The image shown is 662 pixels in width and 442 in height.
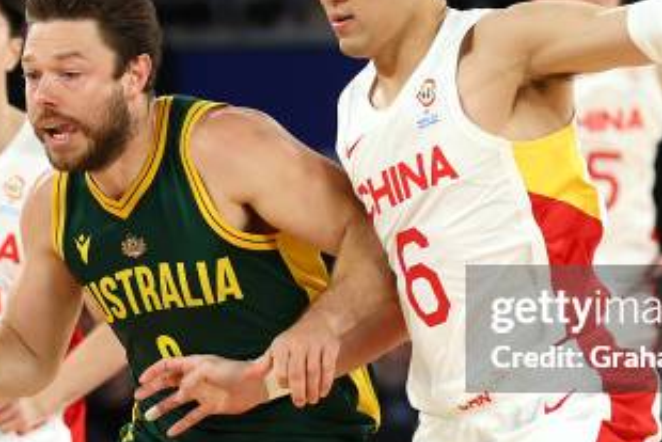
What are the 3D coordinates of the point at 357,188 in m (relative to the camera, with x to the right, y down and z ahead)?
(0.07, -0.08, 5.91)

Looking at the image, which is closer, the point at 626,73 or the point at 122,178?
the point at 122,178

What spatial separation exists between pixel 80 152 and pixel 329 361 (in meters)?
0.82

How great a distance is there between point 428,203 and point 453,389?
474 millimetres

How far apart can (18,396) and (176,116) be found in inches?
33.8

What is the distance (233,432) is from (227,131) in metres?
0.76

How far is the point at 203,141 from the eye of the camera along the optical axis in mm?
5793

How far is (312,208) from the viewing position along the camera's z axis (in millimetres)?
5755

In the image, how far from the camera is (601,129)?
8.47m

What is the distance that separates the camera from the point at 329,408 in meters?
5.93

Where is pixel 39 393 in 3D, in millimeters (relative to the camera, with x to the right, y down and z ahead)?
(-834, 495, 6691)

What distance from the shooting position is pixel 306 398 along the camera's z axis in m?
5.41

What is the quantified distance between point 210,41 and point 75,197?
243 inches

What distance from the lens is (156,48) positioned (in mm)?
5907

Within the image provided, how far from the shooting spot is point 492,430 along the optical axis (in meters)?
5.82

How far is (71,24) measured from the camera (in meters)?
5.72

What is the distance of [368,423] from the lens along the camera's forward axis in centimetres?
605

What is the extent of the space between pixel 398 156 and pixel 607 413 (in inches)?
32.2

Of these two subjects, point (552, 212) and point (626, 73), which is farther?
point (626, 73)

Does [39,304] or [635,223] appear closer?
[39,304]

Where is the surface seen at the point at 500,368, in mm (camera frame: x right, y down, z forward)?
(419, 364, 5765)
